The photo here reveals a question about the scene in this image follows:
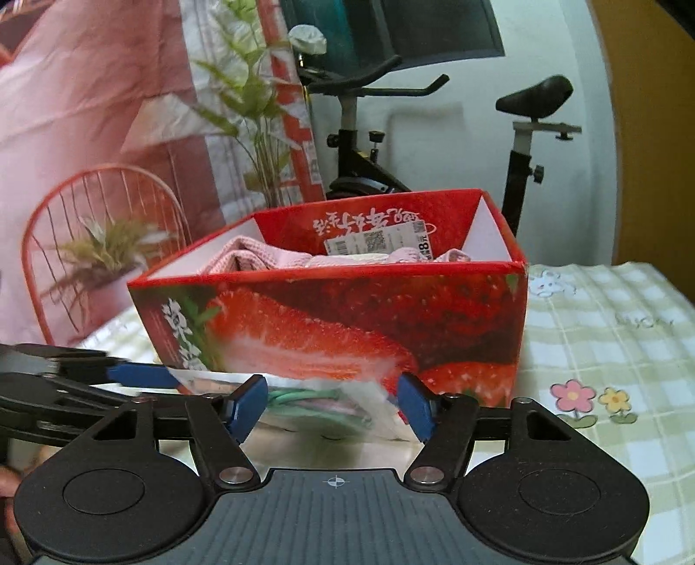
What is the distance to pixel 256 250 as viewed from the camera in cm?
29.9

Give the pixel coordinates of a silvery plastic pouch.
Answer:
[321,401]

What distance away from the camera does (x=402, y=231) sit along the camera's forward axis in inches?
14.52

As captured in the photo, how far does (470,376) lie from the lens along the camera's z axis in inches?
6.76

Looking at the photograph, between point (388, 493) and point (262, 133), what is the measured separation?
3.150 ft

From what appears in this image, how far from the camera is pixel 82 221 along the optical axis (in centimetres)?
50.6

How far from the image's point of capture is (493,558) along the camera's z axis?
0.108ft

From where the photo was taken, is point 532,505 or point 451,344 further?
point 451,344

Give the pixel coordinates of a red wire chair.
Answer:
[100,195]

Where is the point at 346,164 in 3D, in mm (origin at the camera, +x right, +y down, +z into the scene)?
(52, -491, 1074)

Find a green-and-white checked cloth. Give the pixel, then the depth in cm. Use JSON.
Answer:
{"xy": [608, 347], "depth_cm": 22.5}

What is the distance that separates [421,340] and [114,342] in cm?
48.6

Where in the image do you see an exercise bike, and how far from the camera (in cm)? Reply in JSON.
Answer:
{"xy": [347, 154], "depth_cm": 105.1}

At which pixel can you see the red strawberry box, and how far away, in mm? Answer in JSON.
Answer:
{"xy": [347, 321], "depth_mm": 182}

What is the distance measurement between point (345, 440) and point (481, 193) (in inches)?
11.33

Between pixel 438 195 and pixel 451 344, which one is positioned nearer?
pixel 451 344

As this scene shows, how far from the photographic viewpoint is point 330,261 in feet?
1.016

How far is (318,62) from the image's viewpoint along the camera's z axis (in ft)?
4.194

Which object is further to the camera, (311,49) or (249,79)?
(311,49)

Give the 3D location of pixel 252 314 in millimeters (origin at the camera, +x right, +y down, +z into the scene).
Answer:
(-51, 7, 206)

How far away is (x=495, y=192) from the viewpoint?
105.2cm

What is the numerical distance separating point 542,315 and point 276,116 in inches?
35.08
